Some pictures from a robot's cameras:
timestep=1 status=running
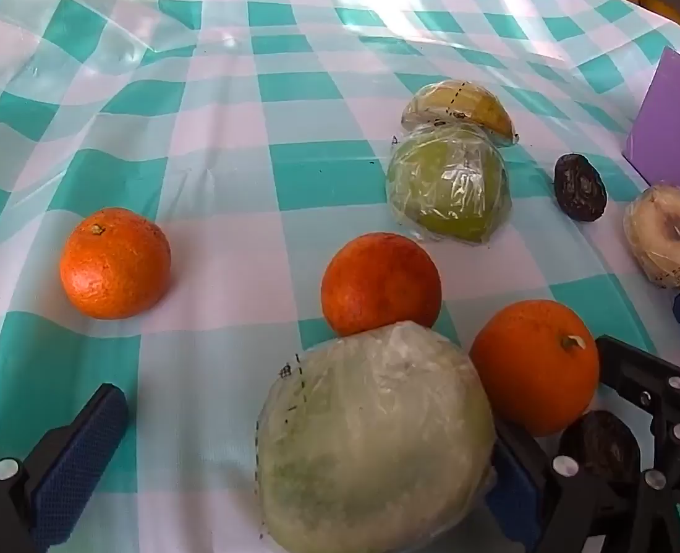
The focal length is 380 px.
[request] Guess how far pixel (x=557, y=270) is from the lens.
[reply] 16.3 cm
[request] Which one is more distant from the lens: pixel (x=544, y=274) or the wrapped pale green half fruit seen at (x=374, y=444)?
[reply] Pixel (x=544, y=274)
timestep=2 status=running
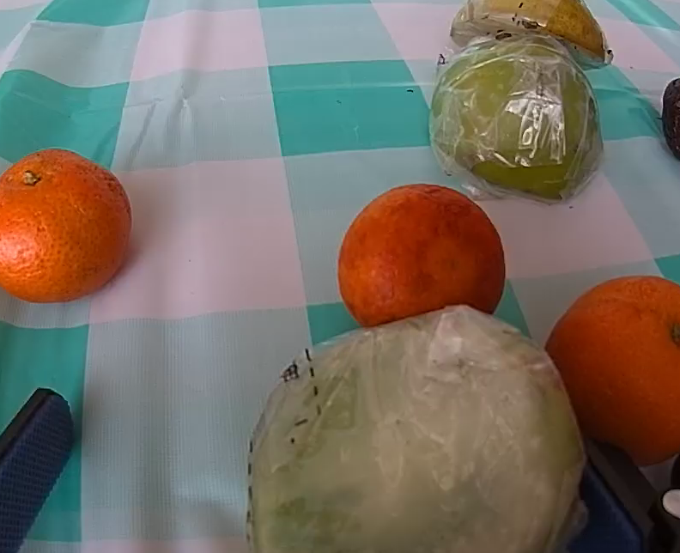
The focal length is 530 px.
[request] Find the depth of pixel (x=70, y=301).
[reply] 12.8 cm
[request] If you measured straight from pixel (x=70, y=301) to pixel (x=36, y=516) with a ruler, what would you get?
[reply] 6.1 cm
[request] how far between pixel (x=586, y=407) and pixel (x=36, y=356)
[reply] 12.9 cm
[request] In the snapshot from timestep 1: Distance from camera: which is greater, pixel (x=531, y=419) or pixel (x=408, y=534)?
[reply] Pixel (x=531, y=419)
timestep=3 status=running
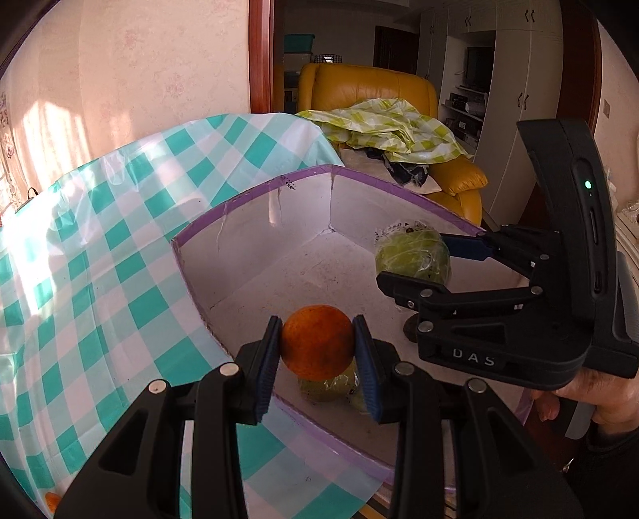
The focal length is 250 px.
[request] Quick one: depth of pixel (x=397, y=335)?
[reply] 26.9 cm
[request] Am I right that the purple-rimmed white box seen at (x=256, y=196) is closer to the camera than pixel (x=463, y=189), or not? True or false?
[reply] True
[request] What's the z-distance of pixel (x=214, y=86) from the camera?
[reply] 57.6 cm
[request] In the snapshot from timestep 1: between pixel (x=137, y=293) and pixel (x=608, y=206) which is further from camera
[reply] Pixel (x=608, y=206)
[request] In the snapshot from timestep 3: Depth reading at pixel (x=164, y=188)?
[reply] 43.6 cm
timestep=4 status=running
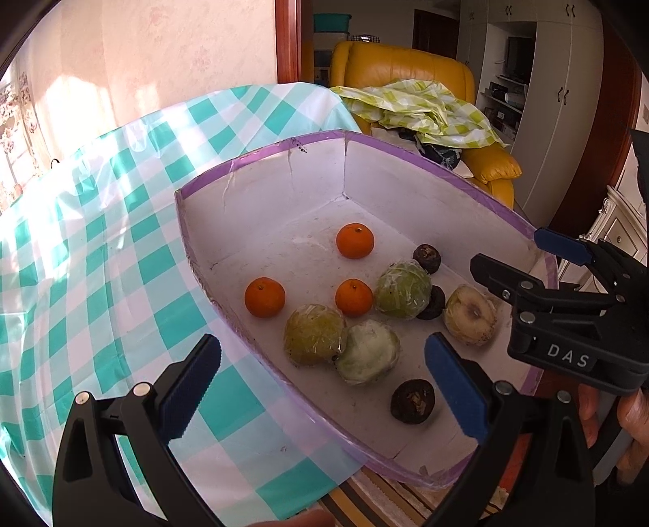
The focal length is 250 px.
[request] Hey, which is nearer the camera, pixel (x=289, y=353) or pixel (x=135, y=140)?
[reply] Pixel (x=289, y=353)
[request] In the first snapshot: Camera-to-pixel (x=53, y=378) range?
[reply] 9.5 cm
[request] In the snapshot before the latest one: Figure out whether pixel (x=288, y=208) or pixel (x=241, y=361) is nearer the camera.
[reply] Pixel (x=241, y=361)
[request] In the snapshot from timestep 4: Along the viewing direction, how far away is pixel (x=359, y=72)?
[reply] 101.5 cm
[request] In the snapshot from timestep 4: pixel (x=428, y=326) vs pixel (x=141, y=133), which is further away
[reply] Pixel (x=141, y=133)
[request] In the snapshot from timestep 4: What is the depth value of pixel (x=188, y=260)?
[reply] 14.7 cm
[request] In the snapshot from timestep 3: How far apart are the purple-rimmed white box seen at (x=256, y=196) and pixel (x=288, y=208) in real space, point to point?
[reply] 5.8 cm
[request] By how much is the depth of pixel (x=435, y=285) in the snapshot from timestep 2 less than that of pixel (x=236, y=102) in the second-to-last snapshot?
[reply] 51.5 cm
